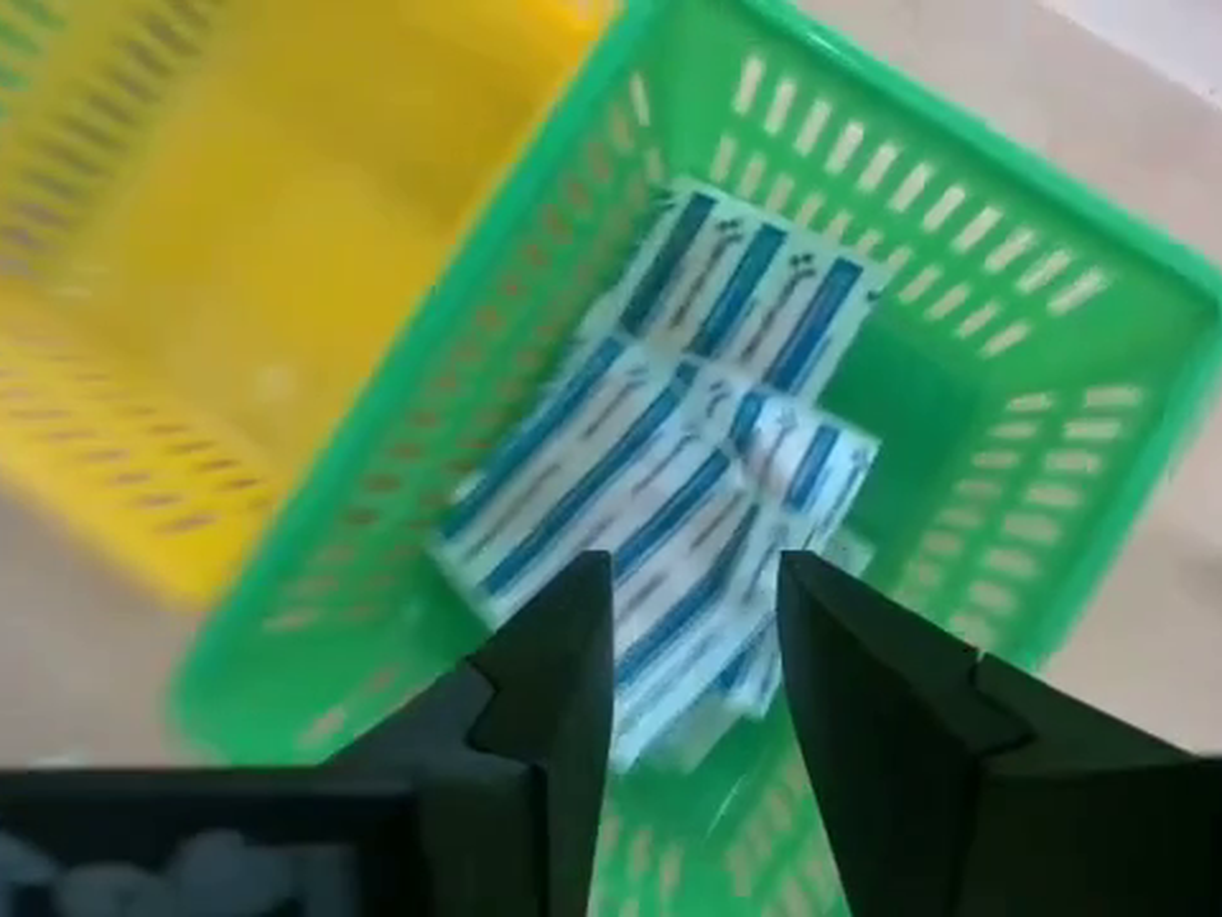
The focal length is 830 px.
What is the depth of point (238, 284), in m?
0.193
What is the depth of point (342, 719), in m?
0.152
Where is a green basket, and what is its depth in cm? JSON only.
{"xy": [1032, 373], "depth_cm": 17.3}
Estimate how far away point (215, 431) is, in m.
0.188
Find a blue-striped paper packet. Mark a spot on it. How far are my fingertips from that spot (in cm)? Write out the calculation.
Where the fingertips would meet: pixel (716, 601), depth ~ 10.9 cm
Blue-striped paper packet: pixel (744, 294), depth ~ 17.6 cm
Forward = object depth - fingertip depth = 17.6 - 10.9 = 6.7 cm
Right of the fingertips ~ 1.2 cm
Down from the fingertips ~ -5.4 cm
Distance = sqrt(forward**2 + right**2 + down**2) = sqrt(6.7**2 + 1.2**2 + (-5.4)**2) = 8.7 cm
